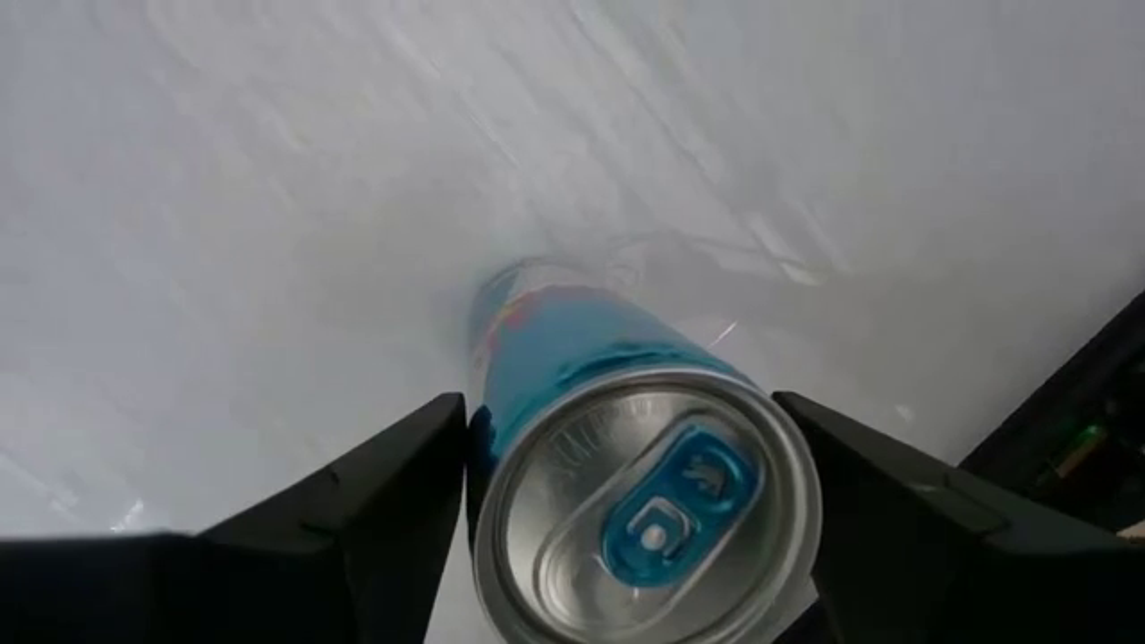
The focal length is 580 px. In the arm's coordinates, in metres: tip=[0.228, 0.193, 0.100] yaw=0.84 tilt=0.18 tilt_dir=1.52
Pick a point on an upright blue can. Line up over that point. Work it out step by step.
Upright blue can: at (636, 483)
Spot straight below the gripper: (626, 419)
Offset right in the image ≈ -0.004 m
Offset up in the image ≈ 0.000 m
Image right, in the arm's axes = (cos(yaw), sin(yaw)) = (cos(0.84), sin(0.84)) = (0.667, 0.745)
Image up, in the arm's axes = (-sin(yaw), cos(yaw)) = (-0.745, 0.667)
Move = offset right × image right + offset up × image up = -0.004 × (0.667, 0.745) + 0.000 × (-0.745, 0.667) = (-0.003, -0.003) m
Goal = tip + move = (0.228, 0.193) + (-0.003, -0.003) = (0.225, 0.190) m
Length of the move = √((-0.003)² + (-0.003)²) = 0.004 m
Lined up to begin with (within 0.02 m)? 0.004 < 0.02, so yes
